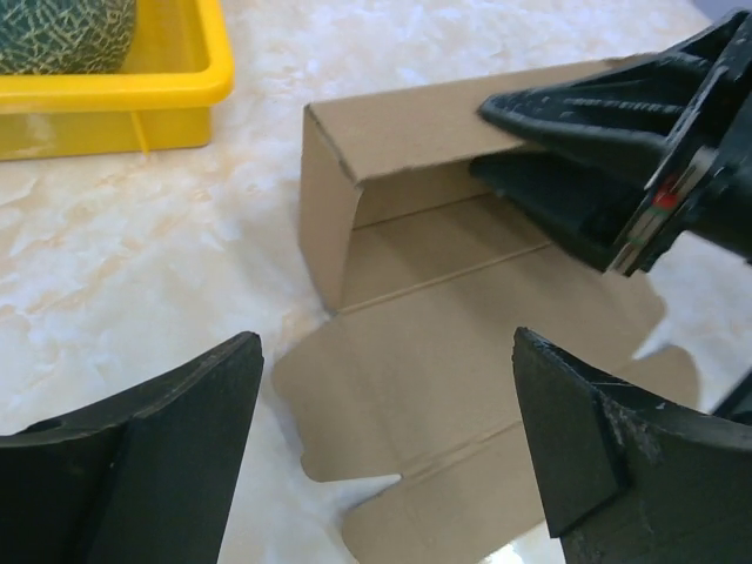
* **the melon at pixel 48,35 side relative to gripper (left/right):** left
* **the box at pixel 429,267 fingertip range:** 13.9 centimeters
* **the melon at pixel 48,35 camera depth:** 19.1 centimeters
